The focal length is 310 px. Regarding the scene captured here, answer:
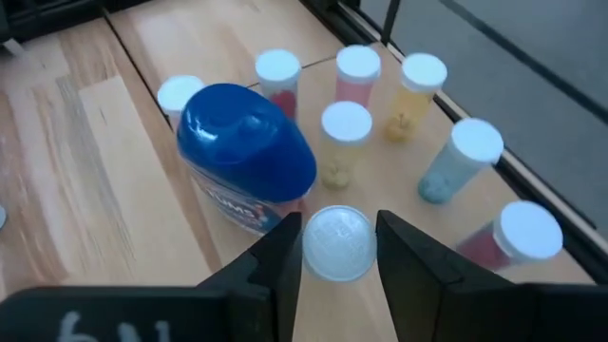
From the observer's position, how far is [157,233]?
0.799 ft

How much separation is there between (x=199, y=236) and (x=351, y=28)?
0.266m

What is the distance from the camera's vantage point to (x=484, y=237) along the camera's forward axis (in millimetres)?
152

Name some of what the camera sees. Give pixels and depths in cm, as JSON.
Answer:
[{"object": "yellow bottle", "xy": [417, 85], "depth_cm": 18.0}, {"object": "red bottle", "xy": [514, 237], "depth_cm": 13.4}, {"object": "large blue-lidded bottle", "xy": [249, 151], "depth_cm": 12.0}, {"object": "small white-capped bottle", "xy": [338, 243], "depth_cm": 10.9}, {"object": "pink bottle", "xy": [356, 70], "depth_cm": 18.2}, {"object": "pale teal bottle", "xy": [457, 156], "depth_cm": 16.0}]

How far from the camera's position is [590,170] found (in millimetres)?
1231

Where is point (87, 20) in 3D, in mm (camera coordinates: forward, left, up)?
(362, 263, 183)

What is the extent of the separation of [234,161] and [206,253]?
14.2 cm

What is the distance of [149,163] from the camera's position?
0.274m

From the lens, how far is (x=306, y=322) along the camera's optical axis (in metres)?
0.173

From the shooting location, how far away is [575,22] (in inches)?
66.45

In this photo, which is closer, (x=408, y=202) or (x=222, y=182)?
(x=222, y=182)

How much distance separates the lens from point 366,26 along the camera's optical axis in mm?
338

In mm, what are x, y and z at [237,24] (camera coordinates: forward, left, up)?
(364, 84, 178)

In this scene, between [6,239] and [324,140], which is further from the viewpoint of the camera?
[6,239]

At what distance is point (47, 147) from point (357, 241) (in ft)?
1.030

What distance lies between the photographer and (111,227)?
0.245 metres

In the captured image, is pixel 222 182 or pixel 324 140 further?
pixel 324 140

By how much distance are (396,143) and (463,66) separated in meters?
1.558
